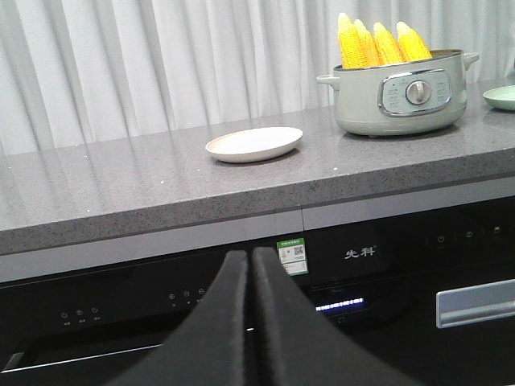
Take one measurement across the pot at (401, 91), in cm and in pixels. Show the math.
Actual size ~ 12.5 cm
Opposite edges: (397, 64), (408, 133)
Size in pixels = sqrt((408 - 397)**2 + (133 - 64)**2) = 70 px
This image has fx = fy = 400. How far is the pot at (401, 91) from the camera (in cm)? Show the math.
Distance = focal length * actual size / size in pixels = 400 * 12.5 / 70 = 71.4 cm
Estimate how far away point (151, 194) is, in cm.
66.4
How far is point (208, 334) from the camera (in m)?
0.074
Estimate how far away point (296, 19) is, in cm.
114.1
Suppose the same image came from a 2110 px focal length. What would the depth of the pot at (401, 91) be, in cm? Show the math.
Distance = focal length * actual size / size in pixels = 2110 * 12.5 / 70 = 376.8 cm
